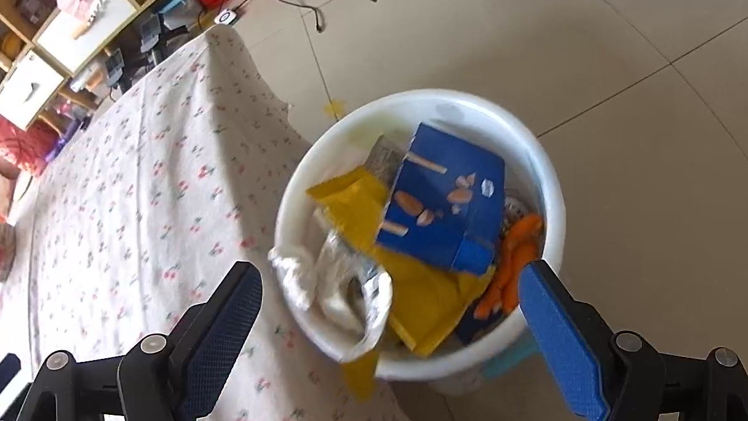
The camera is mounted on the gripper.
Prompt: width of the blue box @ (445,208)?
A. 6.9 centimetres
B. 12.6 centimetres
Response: A. 6.9 centimetres

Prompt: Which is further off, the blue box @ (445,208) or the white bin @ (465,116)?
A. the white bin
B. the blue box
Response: A. the white bin

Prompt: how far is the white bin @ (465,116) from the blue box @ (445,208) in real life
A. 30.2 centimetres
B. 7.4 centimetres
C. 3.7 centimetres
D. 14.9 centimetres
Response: B. 7.4 centimetres

